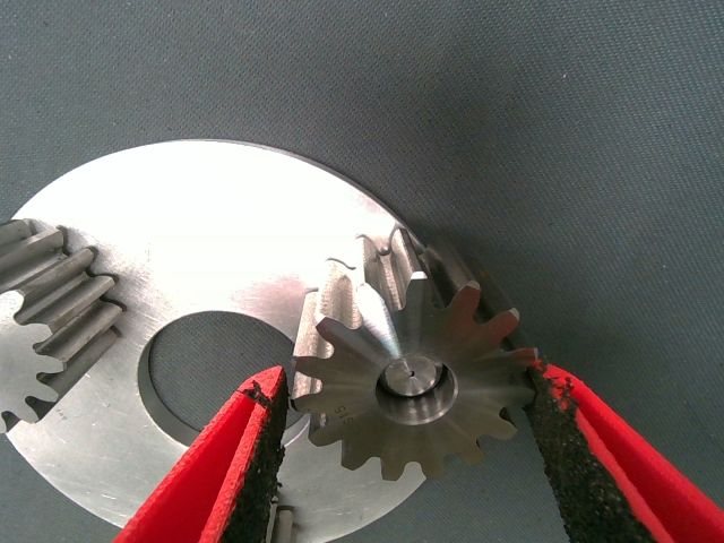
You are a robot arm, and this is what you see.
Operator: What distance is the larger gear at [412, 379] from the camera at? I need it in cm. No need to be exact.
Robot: roughly 9 centimetres
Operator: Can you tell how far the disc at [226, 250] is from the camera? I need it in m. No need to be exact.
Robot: roughly 0.11 metres
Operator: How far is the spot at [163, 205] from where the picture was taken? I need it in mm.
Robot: roughly 105 millimetres
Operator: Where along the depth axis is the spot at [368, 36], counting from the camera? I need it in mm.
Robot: roughly 100 millimetres
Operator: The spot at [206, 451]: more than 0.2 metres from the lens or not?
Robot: no
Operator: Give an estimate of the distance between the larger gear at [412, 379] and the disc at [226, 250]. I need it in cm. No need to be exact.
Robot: roughly 6 centimetres
